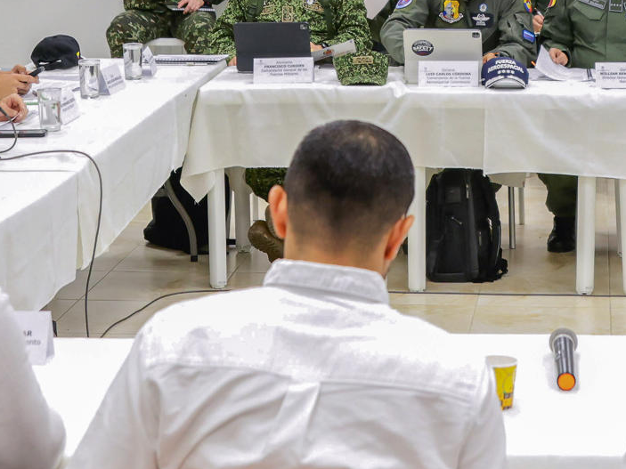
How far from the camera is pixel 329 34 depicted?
656 centimetres

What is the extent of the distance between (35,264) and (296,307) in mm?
2171

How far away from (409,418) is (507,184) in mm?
4427

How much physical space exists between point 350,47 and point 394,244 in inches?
168

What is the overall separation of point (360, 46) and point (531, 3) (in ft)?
3.85

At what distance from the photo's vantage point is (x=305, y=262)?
1831mm

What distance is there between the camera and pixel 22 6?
947 centimetres

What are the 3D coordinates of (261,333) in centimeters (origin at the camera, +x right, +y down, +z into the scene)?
(-5, 11, 173)

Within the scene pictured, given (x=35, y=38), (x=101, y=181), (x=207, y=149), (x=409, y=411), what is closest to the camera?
(x=409, y=411)

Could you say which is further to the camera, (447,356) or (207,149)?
(207,149)

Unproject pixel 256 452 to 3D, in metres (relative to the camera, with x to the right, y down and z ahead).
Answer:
(-0.06, 0.23, 1.70)

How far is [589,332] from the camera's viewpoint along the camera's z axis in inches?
206

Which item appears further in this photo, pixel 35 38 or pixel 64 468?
pixel 35 38

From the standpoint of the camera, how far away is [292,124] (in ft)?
18.8

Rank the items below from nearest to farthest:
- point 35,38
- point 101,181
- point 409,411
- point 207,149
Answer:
point 409,411 → point 101,181 → point 207,149 → point 35,38

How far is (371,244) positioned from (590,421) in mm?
604

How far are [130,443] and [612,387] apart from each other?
96cm

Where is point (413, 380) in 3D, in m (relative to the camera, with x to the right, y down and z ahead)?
(0.11, 0.15, 1.70)

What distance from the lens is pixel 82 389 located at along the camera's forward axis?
8.19 ft

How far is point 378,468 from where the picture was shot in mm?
1695

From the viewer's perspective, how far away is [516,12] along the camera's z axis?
6.24 m

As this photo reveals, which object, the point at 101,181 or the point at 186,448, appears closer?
the point at 186,448

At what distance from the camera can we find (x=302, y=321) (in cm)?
177
